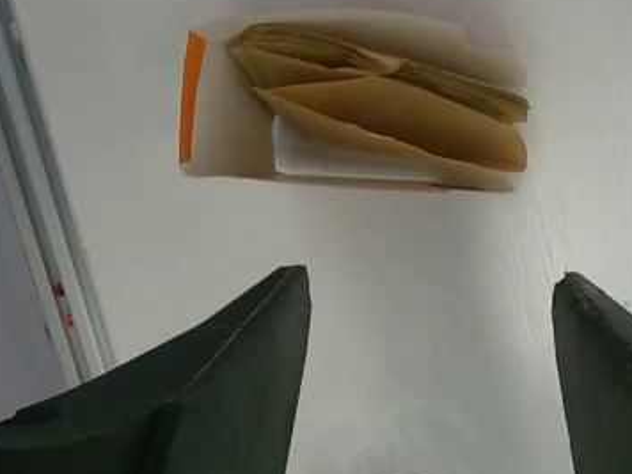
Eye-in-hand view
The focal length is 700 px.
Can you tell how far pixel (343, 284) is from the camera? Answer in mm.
389 millimeters or so.
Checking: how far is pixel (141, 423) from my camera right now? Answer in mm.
Roughly 75 millimeters from the viewpoint.
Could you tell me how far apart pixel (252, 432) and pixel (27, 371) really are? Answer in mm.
Around 404 millimeters.
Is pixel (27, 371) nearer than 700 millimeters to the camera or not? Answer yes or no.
yes
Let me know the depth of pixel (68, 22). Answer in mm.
The camera is 390 millimeters from pixel (68, 22).
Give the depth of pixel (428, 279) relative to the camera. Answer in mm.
I'd say 377 millimeters.
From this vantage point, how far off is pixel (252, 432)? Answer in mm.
It's about 111 millimeters away.
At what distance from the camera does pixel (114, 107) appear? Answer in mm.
395 millimeters or so.
